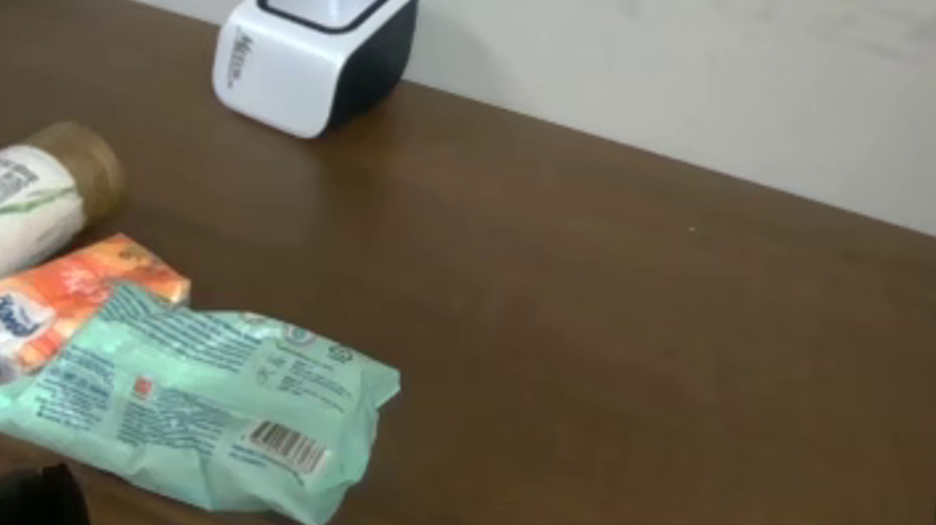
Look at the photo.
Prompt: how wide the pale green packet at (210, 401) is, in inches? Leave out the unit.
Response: 2.5

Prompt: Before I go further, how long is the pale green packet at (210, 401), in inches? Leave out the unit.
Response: 4.3

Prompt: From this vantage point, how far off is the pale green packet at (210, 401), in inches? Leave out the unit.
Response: 11.4

